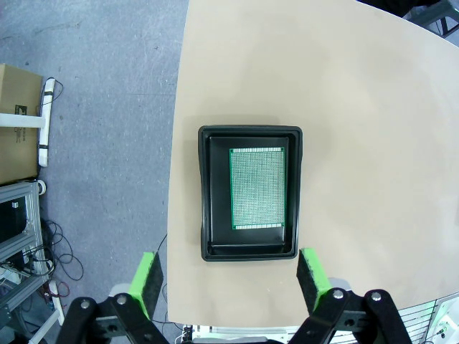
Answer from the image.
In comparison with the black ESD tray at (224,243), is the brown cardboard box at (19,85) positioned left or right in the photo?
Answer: left
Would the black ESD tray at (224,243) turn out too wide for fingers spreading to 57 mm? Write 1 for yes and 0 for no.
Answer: 1
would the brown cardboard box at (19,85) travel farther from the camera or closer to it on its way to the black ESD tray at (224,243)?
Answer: closer
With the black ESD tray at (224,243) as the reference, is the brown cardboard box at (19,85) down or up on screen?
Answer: up
